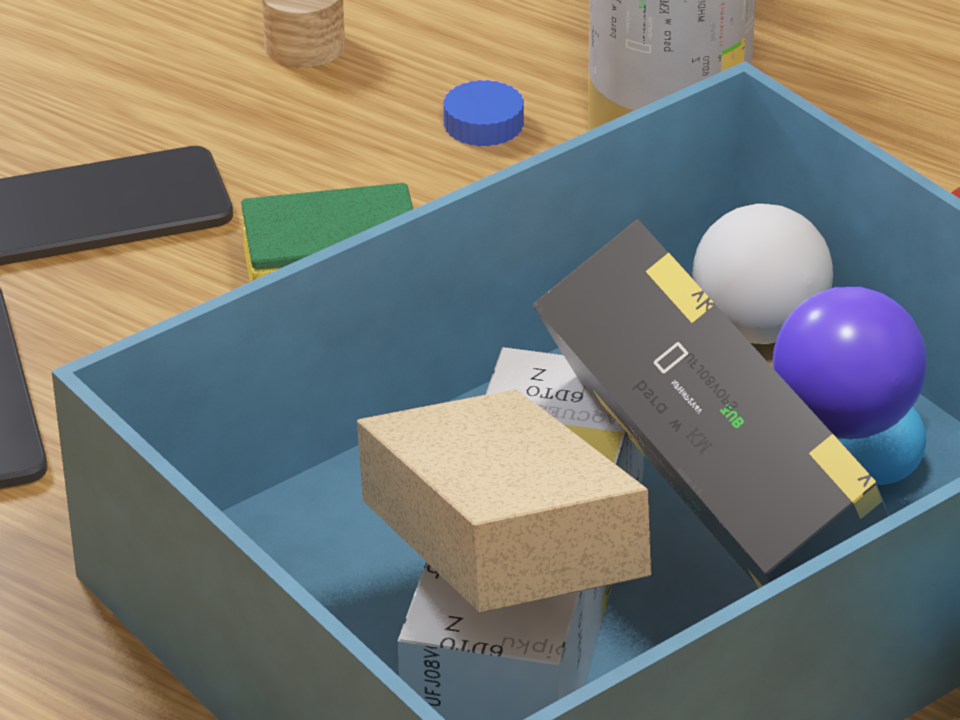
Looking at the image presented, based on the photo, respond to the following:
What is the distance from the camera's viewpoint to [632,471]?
1408mm

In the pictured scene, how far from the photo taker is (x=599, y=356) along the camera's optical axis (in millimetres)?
1306

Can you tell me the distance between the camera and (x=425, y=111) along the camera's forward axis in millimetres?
1702

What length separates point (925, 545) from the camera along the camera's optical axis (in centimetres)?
126.5

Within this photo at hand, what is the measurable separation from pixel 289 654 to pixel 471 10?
2.095 ft

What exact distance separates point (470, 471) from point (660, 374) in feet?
0.333

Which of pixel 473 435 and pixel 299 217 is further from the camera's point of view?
pixel 299 217

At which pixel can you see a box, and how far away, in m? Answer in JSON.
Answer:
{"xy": [707, 408], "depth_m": 1.285}

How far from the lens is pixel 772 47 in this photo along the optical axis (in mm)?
1751

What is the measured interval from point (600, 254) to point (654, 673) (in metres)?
0.216

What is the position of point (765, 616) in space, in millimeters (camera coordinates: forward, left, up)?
(1216, -113, -102)

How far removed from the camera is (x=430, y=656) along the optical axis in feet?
4.158

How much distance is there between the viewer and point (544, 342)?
1.520 m

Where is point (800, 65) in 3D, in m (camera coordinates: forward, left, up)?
(1.736, -0.182, 0.167)

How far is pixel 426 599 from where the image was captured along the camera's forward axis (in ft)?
4.215

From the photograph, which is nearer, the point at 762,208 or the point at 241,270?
the point at 762,208

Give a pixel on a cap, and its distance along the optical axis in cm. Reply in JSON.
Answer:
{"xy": [483, 113], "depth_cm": 167.4}

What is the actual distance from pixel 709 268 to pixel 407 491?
9.63 inches

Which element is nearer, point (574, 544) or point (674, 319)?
point (574, 544)
